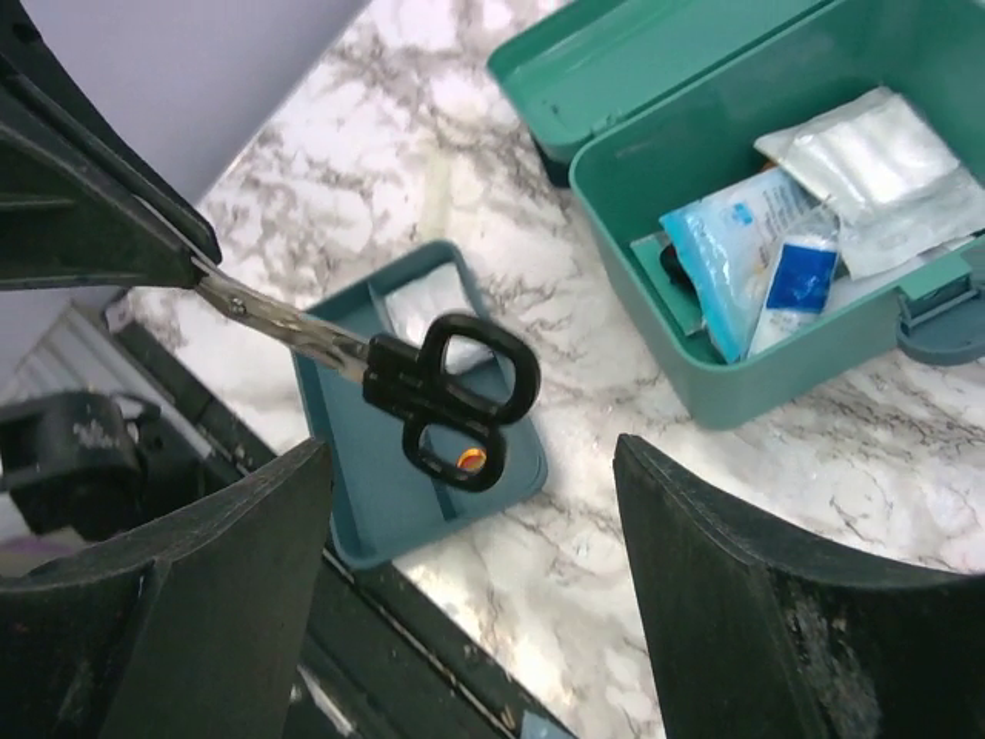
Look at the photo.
From the gripper, is the white packet at x=433, y=296 toward the left or right edge of the image?
[A] right
[B] left
=> B
To place the white packet at x=433, y=296 at the lid at x=601, y=60, would a person move it down or up in the picture?
[A] up
[B] down
=> A
In this frame, does nudging the gripper right put more distance between it and the lid at x=601, y=60?
[A] No
[B] Yes
=> A
